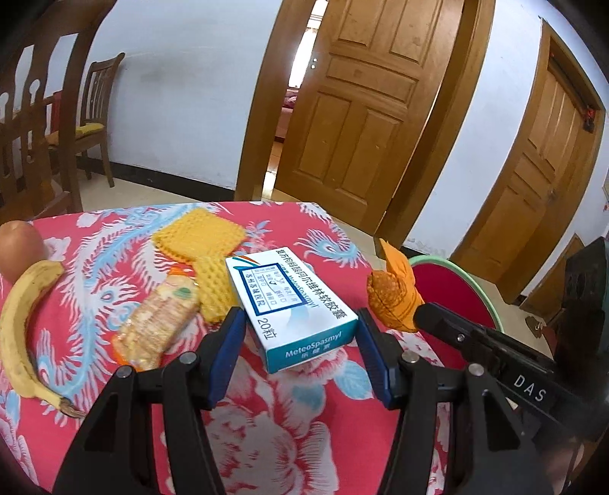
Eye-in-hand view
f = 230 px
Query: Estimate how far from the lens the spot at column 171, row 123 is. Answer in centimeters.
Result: 102.5 centimeters
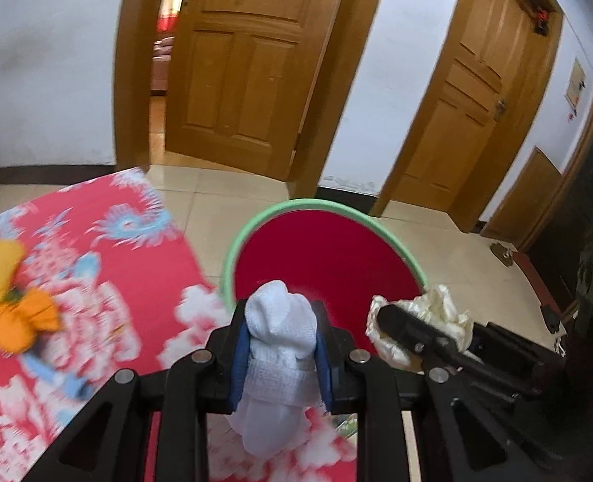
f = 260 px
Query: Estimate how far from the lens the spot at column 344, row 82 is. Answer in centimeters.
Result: 91.2 centimeters
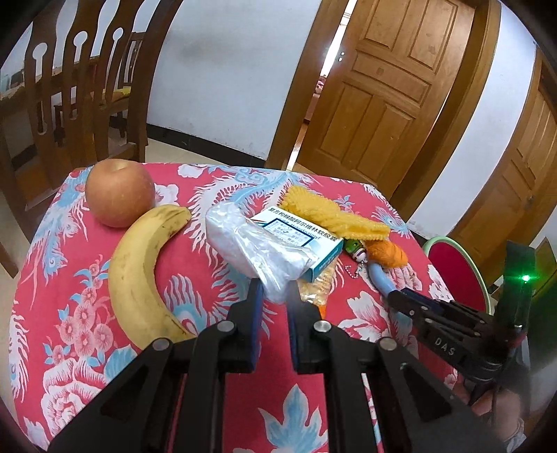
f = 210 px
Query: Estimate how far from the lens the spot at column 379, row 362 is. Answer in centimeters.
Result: 5.8 centimeters
